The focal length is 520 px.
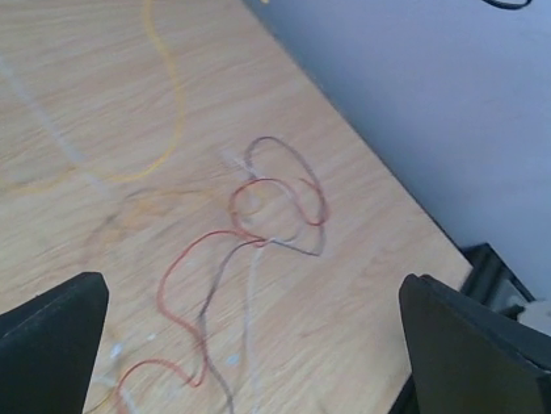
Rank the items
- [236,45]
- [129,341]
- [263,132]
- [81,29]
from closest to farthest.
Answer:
[129,341] → [81,29] → [263,132] → [236,45]

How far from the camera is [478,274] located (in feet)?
2.673

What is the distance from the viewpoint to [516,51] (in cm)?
73.0

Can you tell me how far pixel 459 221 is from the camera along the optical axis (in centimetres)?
88.2

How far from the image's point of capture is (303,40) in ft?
2.915

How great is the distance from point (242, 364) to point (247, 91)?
1.285 feet

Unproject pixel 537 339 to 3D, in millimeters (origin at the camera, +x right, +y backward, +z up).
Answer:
(48, -94, -24)

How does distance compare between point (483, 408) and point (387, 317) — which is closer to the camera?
point (483, 408)

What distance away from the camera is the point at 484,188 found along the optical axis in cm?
83.7

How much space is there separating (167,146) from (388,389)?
38.3 centimetres

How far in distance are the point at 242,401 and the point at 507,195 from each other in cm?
55.9

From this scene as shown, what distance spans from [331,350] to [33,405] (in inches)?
19.98

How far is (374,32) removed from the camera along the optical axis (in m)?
0.820

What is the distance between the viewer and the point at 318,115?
797 mm

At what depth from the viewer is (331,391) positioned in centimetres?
54.9

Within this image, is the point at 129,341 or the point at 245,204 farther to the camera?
the point at 245,204

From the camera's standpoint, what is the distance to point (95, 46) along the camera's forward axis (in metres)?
0.615

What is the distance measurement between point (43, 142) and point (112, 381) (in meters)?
0.248

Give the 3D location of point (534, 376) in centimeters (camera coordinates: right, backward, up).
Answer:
(3.9, -7.7, -2.5)

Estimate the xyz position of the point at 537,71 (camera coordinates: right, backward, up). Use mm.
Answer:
(359, -728, 185)

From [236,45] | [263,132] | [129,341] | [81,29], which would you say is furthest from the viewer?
[236,45]

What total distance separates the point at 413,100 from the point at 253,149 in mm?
308
